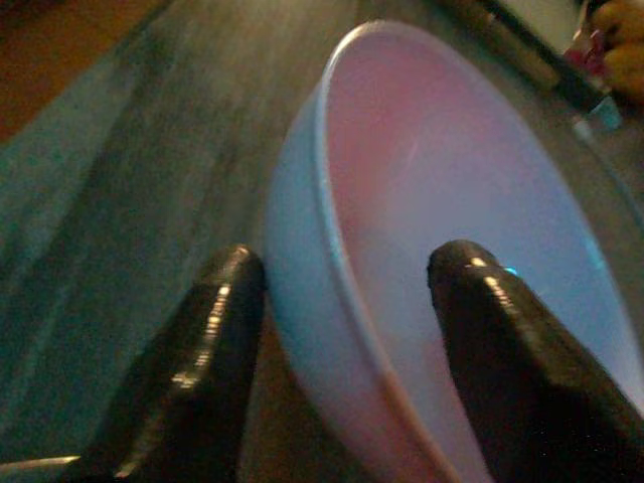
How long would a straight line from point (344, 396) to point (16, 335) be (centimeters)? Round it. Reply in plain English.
The Euclidean distance from point (344, 396) to point (16, 335) measures 8 cm.
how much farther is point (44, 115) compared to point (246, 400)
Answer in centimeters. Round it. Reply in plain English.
Measured from the camera, point (44, 115) sits behind point (246, 400) by 5 cm.
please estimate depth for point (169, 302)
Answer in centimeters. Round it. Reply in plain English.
In camera coordinates, point (169, 302) has a depth of 12 cm.
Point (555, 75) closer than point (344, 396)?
Nope.
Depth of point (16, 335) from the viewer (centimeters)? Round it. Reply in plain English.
The z-distance from the camera to point (16, 335) is 10 cm.
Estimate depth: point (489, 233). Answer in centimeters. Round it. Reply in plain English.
The camera is separated from point (489, 233) by 19 cm.
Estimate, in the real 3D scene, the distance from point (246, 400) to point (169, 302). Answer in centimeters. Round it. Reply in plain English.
From point (246, 400) to point (169, 302) it is 6 cm.
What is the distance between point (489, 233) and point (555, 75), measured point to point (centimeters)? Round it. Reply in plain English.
A string stretched from point (489, 233) to point (555, 75) would measure 27 cm.
